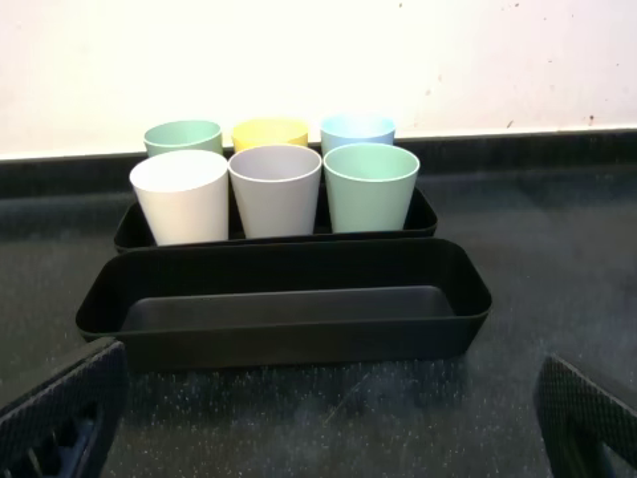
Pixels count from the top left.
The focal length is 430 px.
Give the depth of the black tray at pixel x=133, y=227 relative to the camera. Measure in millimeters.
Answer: 378 mm.
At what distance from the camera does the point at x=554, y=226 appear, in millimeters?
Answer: 440 mm.
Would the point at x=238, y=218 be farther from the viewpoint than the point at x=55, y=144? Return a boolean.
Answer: False
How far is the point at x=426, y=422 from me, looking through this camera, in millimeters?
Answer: 251 mm.
